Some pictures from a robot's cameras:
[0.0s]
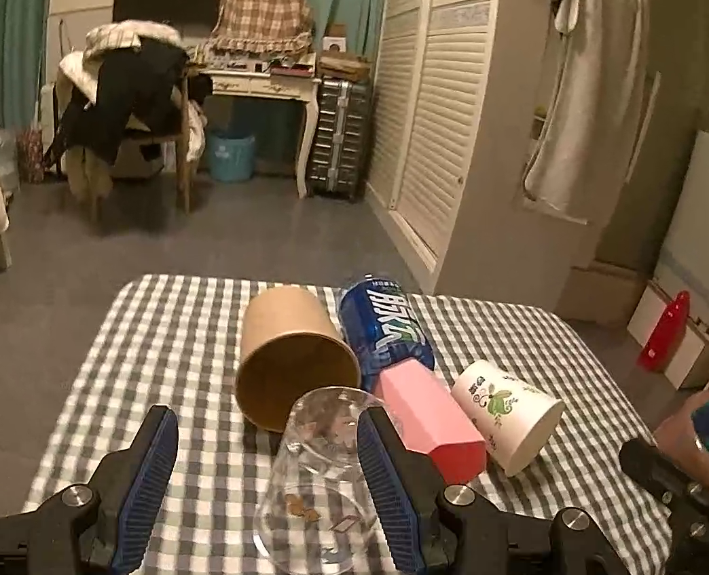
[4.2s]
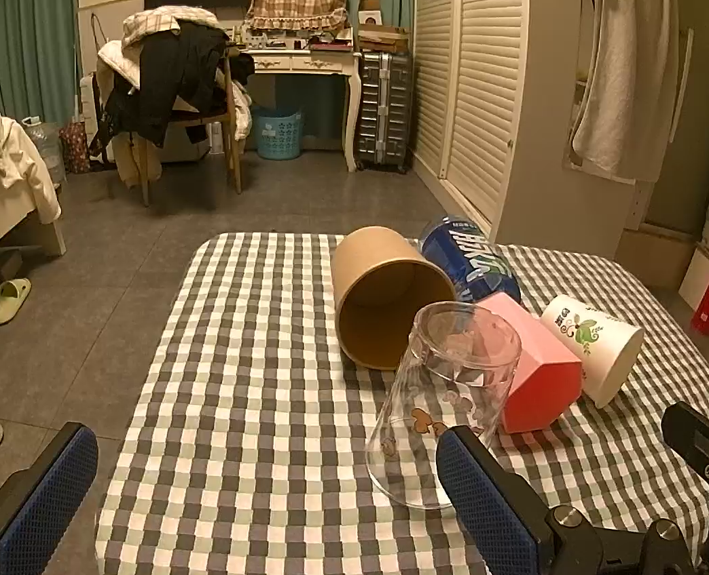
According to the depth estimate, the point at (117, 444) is 737 mm from the camera.
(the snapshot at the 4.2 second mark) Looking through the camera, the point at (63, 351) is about 932 mm away.
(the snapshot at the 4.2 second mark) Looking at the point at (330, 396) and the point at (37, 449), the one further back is the point at (37, 449).
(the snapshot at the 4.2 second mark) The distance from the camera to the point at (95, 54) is 2179 mm.
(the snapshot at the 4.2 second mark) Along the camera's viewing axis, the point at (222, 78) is 1594 mm out.
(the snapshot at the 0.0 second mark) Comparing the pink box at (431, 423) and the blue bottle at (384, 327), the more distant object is the blue bottle.
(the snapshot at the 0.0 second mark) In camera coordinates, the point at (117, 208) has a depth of 1841 mm.
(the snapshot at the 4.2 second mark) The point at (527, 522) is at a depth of 67 mm.
